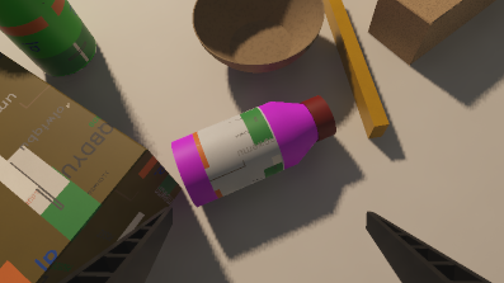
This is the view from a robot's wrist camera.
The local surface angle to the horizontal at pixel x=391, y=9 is 90 degrees.
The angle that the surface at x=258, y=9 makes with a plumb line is 41 degrees.
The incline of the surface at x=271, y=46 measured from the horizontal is 0 degrees.
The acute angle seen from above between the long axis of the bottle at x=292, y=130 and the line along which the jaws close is 24 degrees.
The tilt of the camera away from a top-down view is 24 degrees.
